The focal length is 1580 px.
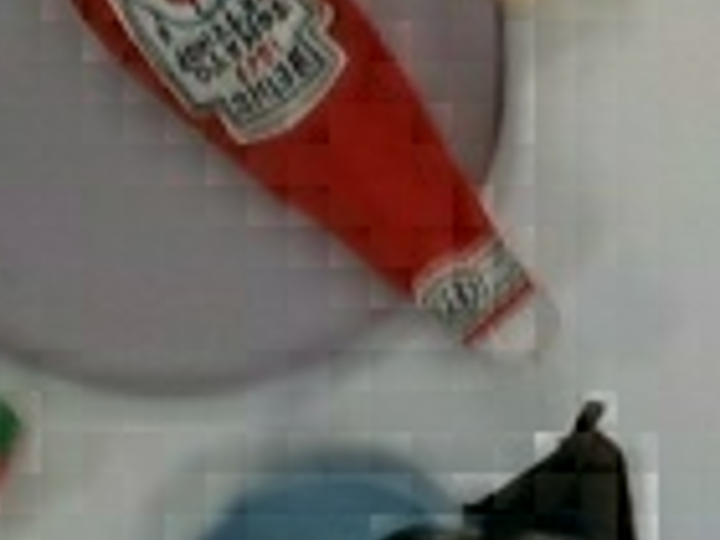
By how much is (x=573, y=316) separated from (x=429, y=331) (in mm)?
54

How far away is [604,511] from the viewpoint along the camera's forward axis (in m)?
0.138

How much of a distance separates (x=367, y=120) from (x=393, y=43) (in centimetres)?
3.8

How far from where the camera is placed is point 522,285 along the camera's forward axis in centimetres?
58.3

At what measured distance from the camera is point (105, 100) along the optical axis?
0.591 metres

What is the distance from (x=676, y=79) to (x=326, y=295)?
0.500 feet

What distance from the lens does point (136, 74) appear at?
0.557 metres

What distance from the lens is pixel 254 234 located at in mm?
589

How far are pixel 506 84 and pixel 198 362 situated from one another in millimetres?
152

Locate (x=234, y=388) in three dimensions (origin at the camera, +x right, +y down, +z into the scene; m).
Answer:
(-0.046, 0.043, 0.595)

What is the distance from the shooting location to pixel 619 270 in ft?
1.911

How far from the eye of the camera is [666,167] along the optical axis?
0.580 m

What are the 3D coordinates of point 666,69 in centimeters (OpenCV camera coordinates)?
(11.3, -7.5, 58.0)

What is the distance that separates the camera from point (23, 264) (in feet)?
1.956

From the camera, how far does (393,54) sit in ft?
1.864

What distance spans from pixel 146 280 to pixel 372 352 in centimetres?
8.6

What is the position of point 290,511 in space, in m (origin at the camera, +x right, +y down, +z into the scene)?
(-0.025, 0.088, 0.587)
